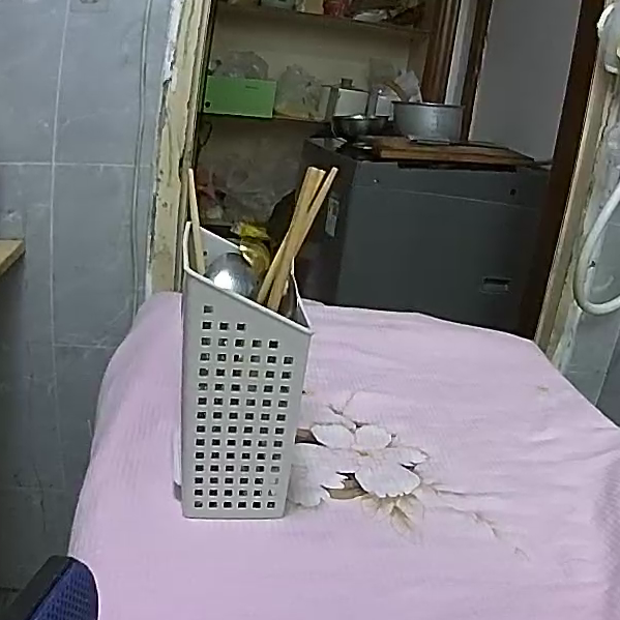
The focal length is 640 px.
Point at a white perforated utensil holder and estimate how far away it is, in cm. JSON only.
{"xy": [242, 354], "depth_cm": 35.7}
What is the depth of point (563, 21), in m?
1.37
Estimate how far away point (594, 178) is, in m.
1.03
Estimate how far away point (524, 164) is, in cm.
139.8
